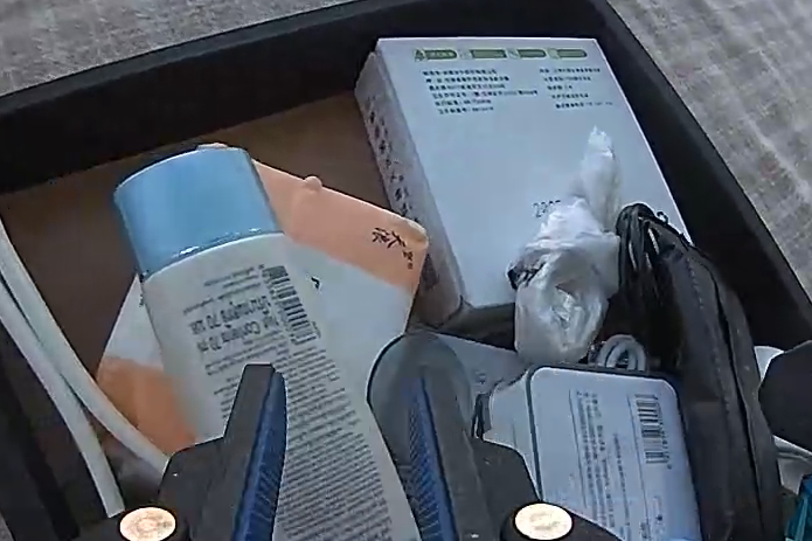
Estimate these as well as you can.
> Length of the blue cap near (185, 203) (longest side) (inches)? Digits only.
1.5
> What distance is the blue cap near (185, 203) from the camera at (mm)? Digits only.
178
